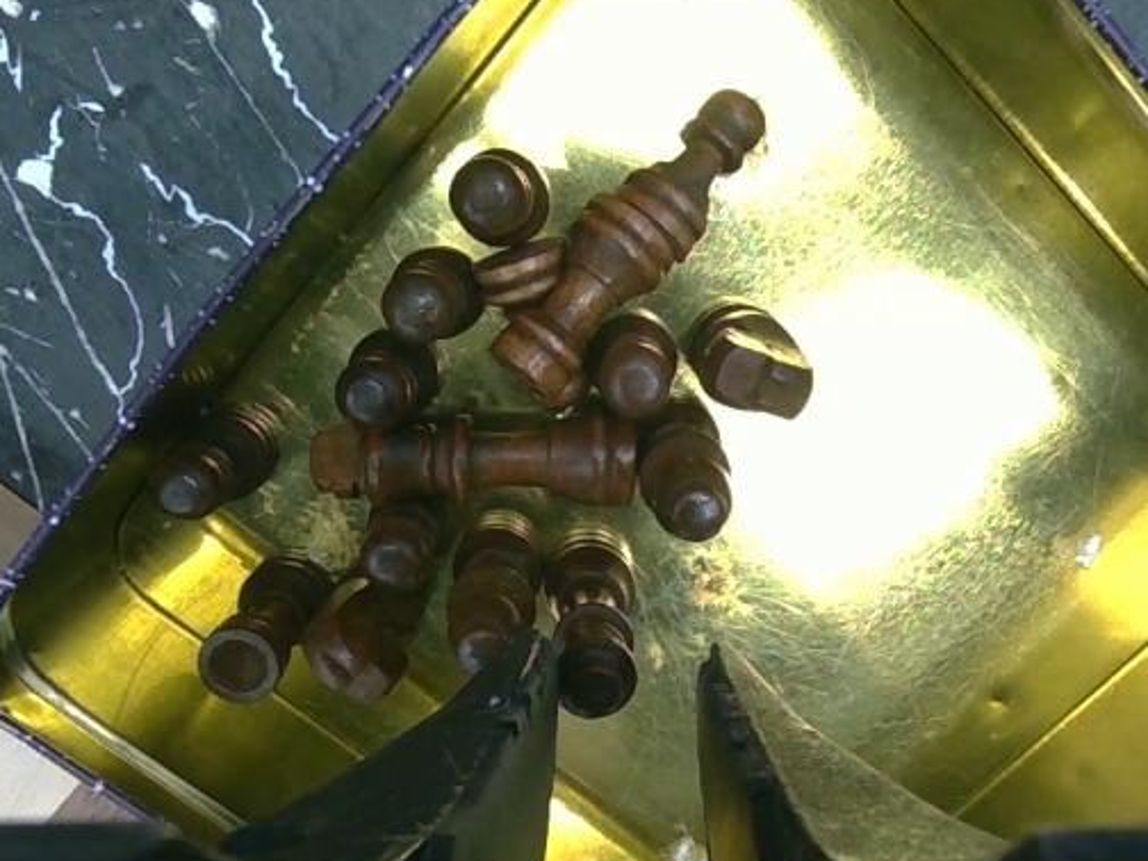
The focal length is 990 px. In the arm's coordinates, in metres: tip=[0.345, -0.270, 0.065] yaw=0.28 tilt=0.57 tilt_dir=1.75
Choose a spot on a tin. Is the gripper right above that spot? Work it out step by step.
Tin: pixel (1103, 579)
Where the gripper would land: (622, 651)
Error right in the picture: about 0.099 m
Error up in the picture: about -0.006 m, ignoring height (the point only appears above the landing spot because of the viewpoint)
Picture right, in the arm's axes = (cos(yaw), sin(yaw)) = (cos(0.28), sin(0.28)) = (0.961, 0.276)
Picture up, in the arm's axes = (-sin(yaw), cos(yaw)) = (-0.276, 0.961)
Move = error right * picture right + error up * picture up = 0.099 * (0.961, 0.276) + (-0.006) * (-0.276, 0.961) = (0.097, 0.022) m
Goal = tip + move = (0.345, -0.270) + (0.097, 0.022) = (0.442, -0.248) m
Length of the move = sqrt(0.097^2 + 0.022^2) = 0.099 m
Lined up (within 0.02 m)? 0.099 >= 0.02, so no
